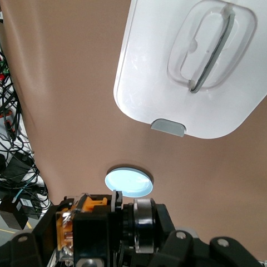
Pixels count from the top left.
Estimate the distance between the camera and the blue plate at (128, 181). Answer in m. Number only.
0.821
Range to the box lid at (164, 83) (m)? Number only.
0.355
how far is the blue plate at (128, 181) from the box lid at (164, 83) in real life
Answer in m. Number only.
0.540
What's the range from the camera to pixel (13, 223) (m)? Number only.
1.064
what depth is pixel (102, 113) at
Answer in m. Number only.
0.617
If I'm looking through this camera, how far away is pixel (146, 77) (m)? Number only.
0.351
